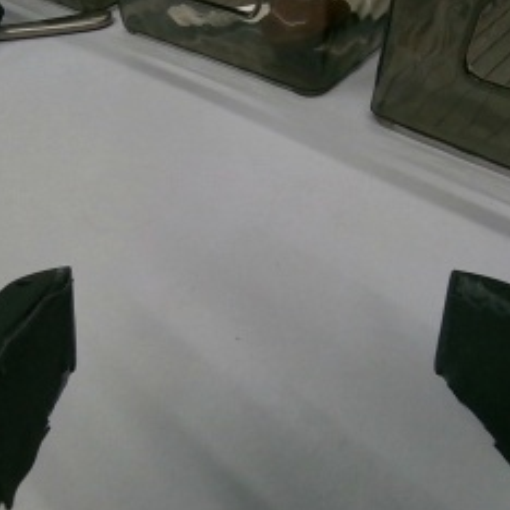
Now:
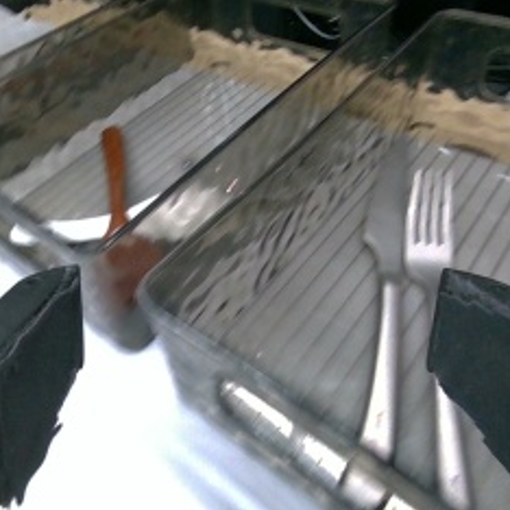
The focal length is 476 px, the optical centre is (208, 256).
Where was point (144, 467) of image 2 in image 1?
[350, 169]
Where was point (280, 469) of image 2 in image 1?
[504, 158]
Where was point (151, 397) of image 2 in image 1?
[342, 124]
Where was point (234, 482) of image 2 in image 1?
[449, 178]
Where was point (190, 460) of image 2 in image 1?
[398, 164]
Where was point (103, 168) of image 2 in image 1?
out of view
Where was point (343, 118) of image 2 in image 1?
out of view
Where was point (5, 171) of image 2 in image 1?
out of view
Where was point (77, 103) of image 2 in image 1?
out of view
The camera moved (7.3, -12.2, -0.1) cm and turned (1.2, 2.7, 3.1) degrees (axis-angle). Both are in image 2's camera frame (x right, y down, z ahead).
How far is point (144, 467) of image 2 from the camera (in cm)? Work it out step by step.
Same point in image 1: (350, 169)
Lens distortion: small
Without the rotation = (350, 169) rotated by (-1.2, -2.7, -3.1) degrees = (321, 173)
Disparity in y = 173 − 467 = -294 px
Pixels from centre = 173 − 256 = -83 px
Depth = (focal length × move down − pixels from centre × move ahead) ÷ disparity = (476 × (-12.2) − (-83) × (-0.1)) ÷ (-294) = (-5807.2 − 8.3) ÷ (-294) = -5815.5 ÷ (-294) = 19.8 cm
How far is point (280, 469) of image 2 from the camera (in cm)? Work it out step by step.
Same point in image 1: (504, 158)
Lens distortion: small
Without the rotation = (504, 158) rotated by (-1.2, -2.7, -3.1) degrees = (467, 156)
Disparity in y = 156 − 469 = -313 px
Pixels from centre = 156 − 256 = -100 px
Depth = (focal length × move down − pixels from centre × move ahead) ÷ disparity = (476 × (-12.2) − (-100) × (-0.1)) ÷ (-313) = (-5807.2 − 10) ÷ (-313) = -5817.2 ÷ (-313) = 18.6 cm
